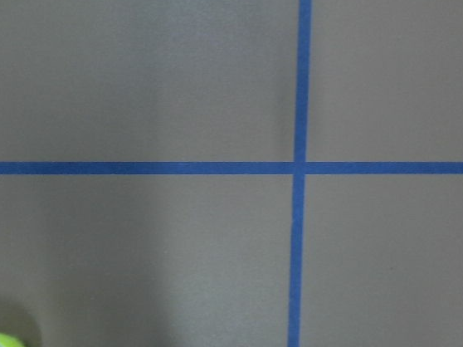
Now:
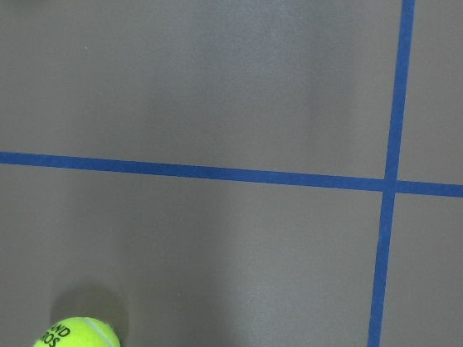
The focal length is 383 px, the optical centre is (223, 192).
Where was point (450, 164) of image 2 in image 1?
[355, 143]
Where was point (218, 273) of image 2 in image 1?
[133, 271]
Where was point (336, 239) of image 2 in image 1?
[251, 225]
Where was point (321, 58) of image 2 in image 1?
[221, 40]
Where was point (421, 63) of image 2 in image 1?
[321, 42]
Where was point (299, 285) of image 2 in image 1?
[218, 275]
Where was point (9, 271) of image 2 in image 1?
out of view
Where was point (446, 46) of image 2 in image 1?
[345, 24]
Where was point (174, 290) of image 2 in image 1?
[87, 293]
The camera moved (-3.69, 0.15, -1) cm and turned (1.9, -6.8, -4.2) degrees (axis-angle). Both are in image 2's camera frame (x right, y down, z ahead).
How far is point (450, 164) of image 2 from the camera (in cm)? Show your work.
Match in image 1: (355, 143)
Lens distortion: small
With the camera's turn undone = (355, 143) rotated by (-1.9, 6.8, 4.2) degrees = (411, 166)
Shift in x = 411 - 450 = -39 px
Pixels from centre = 411 - 223 = 188 px
Depth = (focal length × move right - pixels from centre × move ahead) / shift = (383 × (-3.69) - 188 × (-1)) / (-39) = (-1413.27 - (-188)) / (-39) = -1225.27 / (-39) = 31.4 cm
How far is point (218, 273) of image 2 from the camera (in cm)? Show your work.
Match in image 1: (133, 271)
Lens distortion: small
With the camera's turn undone = (133, 271) rotated by (-1.9, 6.8, 4.2) degrees = (174, 277)
Shift in x = 174 - 218 = -44 px
Pixels from centre = 174 - 223 = -49 px
Depth = (focal length × move right - pixels from centre × move ahead) / shift = (383 × (-3.69) - (-49) × (-1)) / (-44) = (-1413.27 - 49) / (-44) = -1462.27 / (-44) = 33.2 cm
